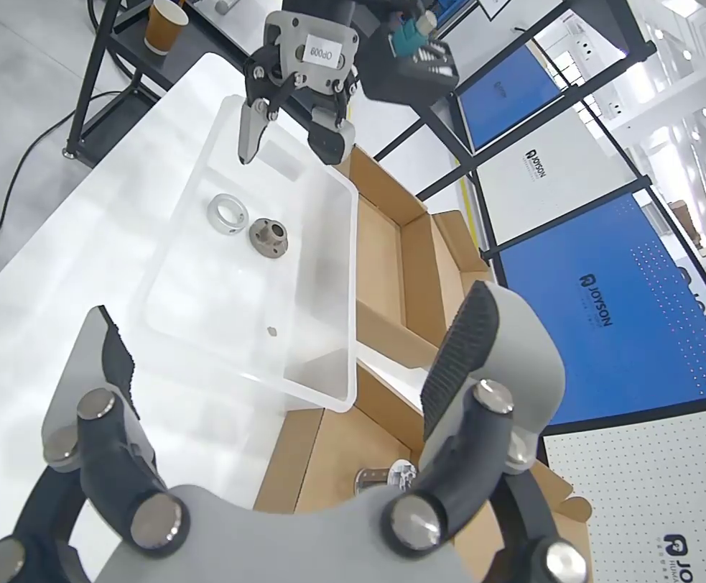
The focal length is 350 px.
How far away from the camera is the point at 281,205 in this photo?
45.4 cm

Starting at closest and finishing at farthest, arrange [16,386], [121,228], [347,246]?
[16,386] → [121,228] → [347,246]

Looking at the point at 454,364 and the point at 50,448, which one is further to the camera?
the point at 454,364

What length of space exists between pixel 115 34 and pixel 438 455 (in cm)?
95.7

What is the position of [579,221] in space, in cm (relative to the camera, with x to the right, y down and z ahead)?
(149.0, -44.6, 241.1)

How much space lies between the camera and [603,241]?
225.2 cm

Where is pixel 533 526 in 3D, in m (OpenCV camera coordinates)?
(0.036, 0.047, 0.074)

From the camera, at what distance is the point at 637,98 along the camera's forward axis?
9.429 ft

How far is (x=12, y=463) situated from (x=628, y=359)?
238.4 centimetres

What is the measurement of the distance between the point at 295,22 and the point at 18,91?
1.279m

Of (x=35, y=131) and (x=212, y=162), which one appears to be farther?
(x=35, y=131)

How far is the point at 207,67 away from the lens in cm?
46.5

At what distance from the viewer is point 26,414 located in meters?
0.200

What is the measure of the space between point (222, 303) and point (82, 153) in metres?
0.981

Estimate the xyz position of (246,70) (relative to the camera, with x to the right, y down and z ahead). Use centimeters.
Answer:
(-8.6, -17.8, 25.8)

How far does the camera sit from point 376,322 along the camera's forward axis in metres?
0.461

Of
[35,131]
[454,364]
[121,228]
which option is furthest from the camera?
[35,131]

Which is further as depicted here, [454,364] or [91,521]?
[91,521]

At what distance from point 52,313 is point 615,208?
2.837 m

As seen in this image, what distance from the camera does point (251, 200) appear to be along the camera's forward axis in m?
0.418

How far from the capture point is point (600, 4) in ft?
1.896

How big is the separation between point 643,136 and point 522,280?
5.696 ft

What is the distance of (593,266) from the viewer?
2228 mm
